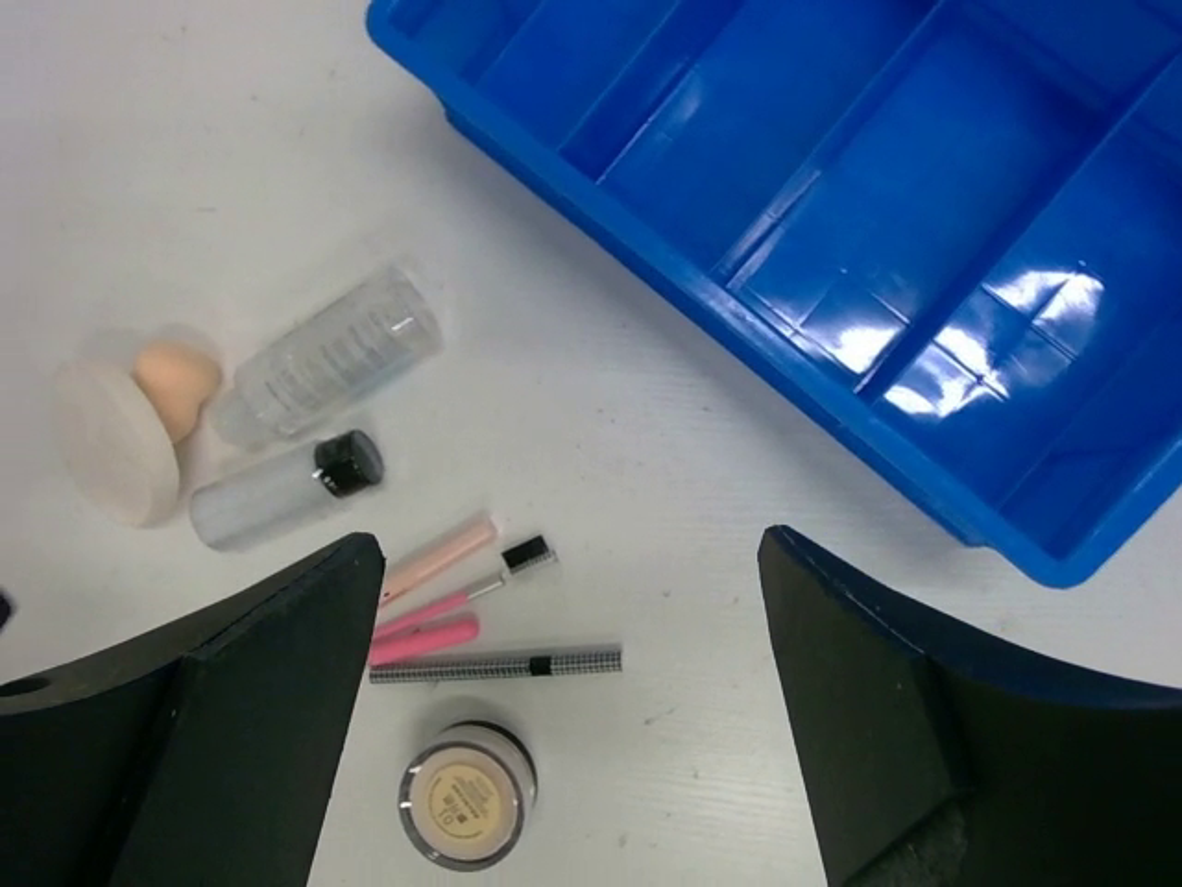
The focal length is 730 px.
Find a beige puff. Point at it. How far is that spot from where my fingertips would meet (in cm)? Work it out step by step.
Where the fingertips would meet: at (568, 543), depth ~ 14.9 cm
Beige puff: at (178, 377), depth ~ 35.9 cm
Ahead = object depth - fingertip depth = 35.9 - 14.9 = 21.0 cm
Right of the fingertips ~ -20.1 cm
Down from the fingertips ~ -5.4 cm
Distance = sqrt(ahead**2 + right**2 + down**2) = sqrt(21.0**2 + (-20.1)**2 + (-5.4)**2) = 29.6 cm
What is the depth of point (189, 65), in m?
0.391
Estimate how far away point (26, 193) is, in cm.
40.3
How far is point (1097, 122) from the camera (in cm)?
30.8
